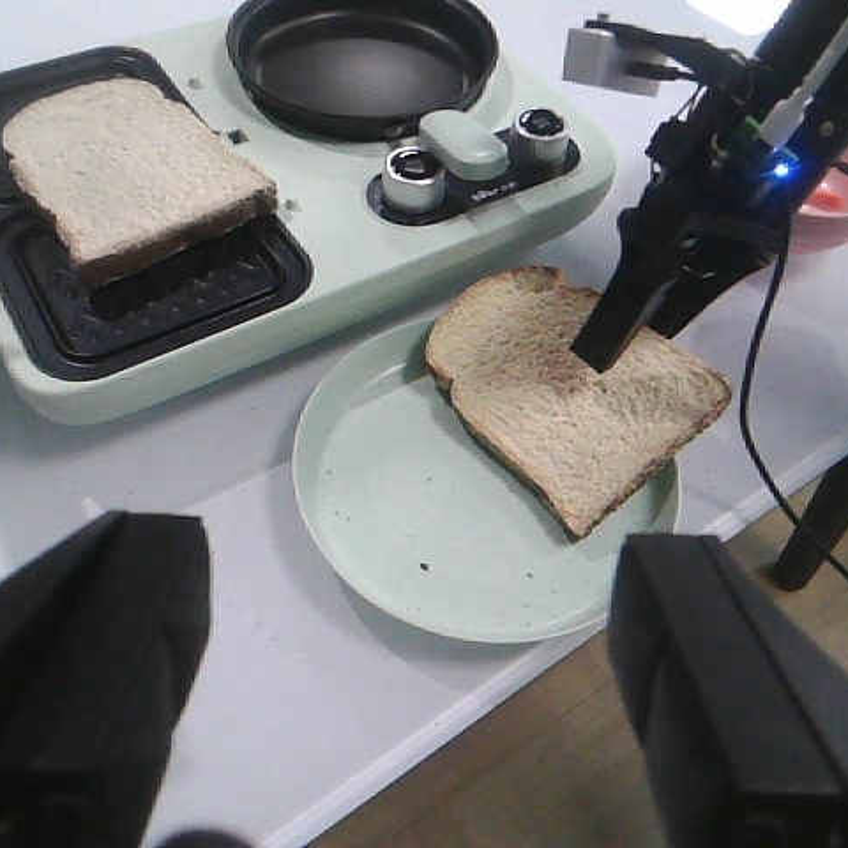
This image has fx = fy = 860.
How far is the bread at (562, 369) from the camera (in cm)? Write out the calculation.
Real size ≈ 13.6 cm
Opposite edges: (479, 283), (657, 467)
Apparent size = √((657 − 479)² + (467 − 283)²) = 256 px
Distance from the camera = focal length × real size / apparent size = 860 × 13.6 / 256 = 45.7 cm
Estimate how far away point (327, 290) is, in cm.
42.7
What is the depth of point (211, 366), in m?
0.41
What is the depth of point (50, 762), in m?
0.07
